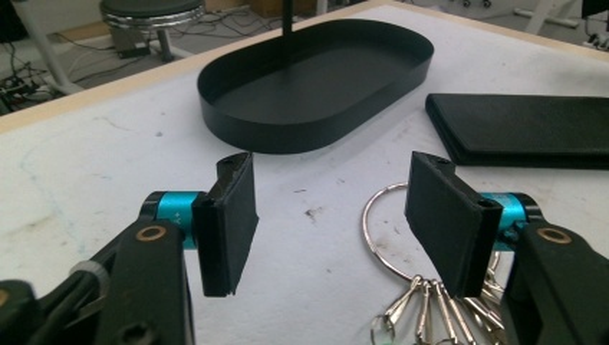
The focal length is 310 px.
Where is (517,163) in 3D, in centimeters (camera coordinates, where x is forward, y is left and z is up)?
(24.9, -17.3, 0.6)

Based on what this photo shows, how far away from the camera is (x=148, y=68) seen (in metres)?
1.746

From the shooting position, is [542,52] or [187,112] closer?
[187,112]

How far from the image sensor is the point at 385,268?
0.182 meters

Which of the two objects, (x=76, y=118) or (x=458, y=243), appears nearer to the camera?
(x=458, y=243)

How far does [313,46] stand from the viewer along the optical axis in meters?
0.414

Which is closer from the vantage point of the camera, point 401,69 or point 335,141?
point 335,141

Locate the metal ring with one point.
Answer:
(384, 232)

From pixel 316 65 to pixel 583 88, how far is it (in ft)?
1.044

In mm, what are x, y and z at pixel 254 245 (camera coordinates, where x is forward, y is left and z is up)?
(190, 30, -45)

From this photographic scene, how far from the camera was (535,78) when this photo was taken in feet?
1.254

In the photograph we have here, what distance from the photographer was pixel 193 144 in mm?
262

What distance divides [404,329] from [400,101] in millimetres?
235

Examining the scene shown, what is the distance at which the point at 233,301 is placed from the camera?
0.539 ft

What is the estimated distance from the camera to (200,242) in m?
0.076

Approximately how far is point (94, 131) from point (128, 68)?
175.7cm

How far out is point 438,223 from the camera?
0.294 ft

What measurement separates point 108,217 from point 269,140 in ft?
0.401
